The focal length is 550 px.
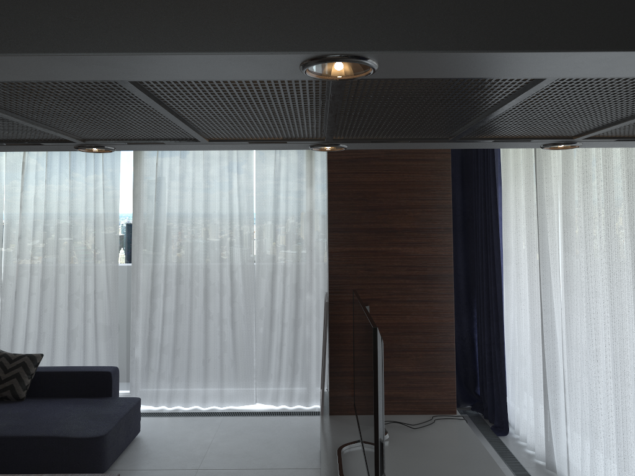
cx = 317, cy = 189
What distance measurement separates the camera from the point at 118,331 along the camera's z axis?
515 cm

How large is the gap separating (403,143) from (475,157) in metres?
4.46

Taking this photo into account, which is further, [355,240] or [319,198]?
[319,198]

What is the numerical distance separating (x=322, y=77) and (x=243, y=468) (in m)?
4.01

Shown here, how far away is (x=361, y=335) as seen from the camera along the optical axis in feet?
8.89

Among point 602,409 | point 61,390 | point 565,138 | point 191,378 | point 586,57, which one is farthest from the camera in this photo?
point 191,378

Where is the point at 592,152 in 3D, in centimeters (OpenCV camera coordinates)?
(157, -21, 313)

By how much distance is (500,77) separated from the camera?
40 cm

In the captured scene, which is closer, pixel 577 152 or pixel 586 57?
pixel 586 57

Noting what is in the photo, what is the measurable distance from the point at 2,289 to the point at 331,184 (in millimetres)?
3620

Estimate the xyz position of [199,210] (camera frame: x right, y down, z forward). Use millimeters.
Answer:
(-1120, 203, 5221)

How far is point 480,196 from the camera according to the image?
4.86m

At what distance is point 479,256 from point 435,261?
1.60m

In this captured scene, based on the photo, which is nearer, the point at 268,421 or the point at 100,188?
the point at 268,421

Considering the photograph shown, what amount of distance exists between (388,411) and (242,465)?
3.97ft

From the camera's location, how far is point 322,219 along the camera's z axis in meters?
5.14

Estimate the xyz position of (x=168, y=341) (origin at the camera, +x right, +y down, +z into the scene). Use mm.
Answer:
(-1392, 1432, 5133)

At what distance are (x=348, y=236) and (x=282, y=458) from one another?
1.78 meters

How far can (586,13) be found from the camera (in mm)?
345

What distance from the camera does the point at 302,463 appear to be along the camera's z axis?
389 centimetres

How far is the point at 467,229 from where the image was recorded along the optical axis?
204 inches

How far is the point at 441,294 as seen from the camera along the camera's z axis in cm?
346

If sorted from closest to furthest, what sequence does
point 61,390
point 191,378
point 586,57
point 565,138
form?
point 586,57
point 565,138
point 61,390
point 191,378
